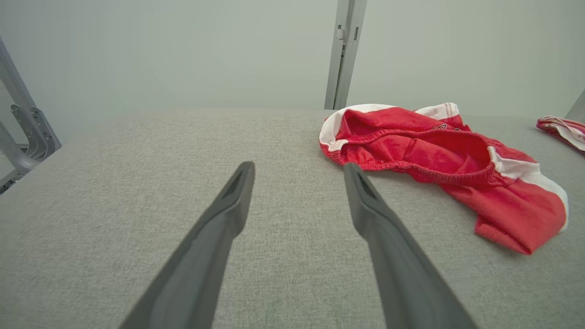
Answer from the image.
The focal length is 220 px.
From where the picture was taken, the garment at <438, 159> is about 262 mm away.
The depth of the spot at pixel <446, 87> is 769 mm.
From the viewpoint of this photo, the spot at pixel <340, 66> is 719 mm away.
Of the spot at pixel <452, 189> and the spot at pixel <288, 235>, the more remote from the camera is the spot at pixel <452, 189>.
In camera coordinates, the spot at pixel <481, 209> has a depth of 218 mm.
